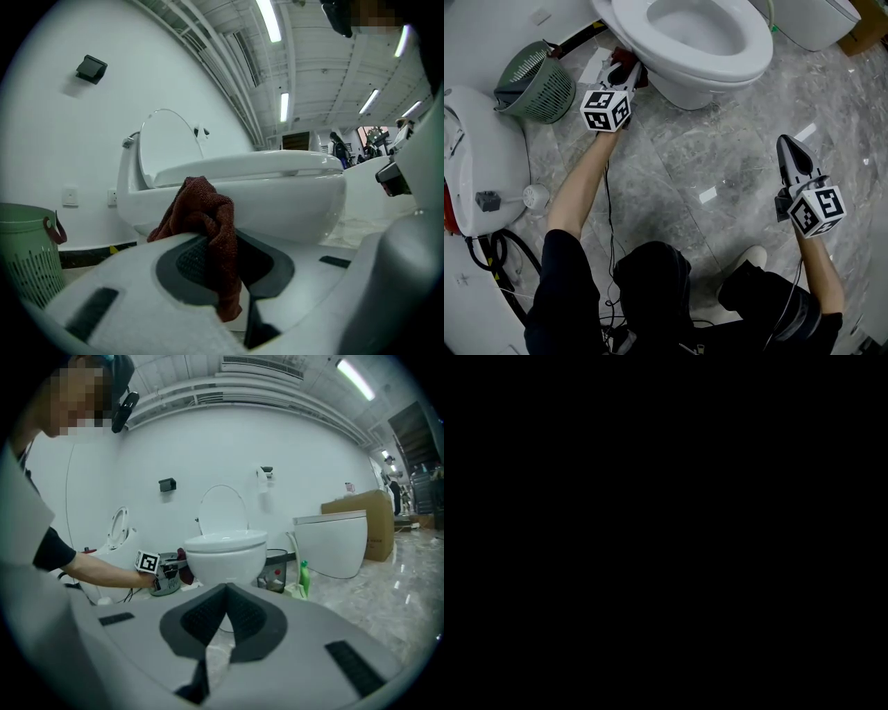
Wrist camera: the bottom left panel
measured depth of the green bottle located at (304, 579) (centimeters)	47
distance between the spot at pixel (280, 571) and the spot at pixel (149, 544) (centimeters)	137
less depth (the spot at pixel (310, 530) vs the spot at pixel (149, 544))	spot at pixel (310, 530)
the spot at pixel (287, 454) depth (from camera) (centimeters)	113
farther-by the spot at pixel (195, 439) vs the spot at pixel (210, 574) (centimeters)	83
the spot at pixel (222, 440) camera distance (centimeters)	111
